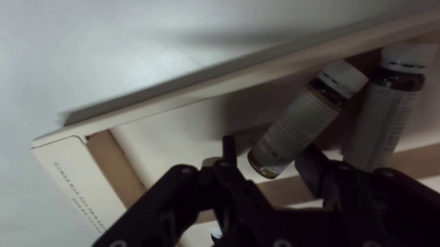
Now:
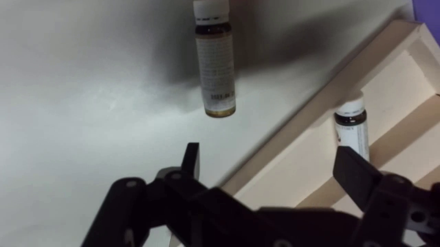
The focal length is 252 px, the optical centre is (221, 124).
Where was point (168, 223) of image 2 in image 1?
on the gripper
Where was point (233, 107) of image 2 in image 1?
moved
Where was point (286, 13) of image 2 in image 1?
out of view
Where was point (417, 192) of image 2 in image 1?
on the gripper
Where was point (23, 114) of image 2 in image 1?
out of view
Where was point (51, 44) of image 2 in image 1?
out of view
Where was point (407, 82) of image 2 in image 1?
out of view
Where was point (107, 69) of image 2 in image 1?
out of view
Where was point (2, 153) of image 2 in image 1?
out of view
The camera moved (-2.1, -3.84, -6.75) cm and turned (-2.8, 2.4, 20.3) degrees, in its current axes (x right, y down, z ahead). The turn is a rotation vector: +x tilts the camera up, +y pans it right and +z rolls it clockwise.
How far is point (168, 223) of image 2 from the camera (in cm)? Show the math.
In image 1: it moves with the camera, so can't triangulate
Estimated depth ≈ 11.7 cm
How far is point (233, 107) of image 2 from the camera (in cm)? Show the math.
In image 1: it moved, so can't triangulate
Estimated depth ≈ 18.2 cm
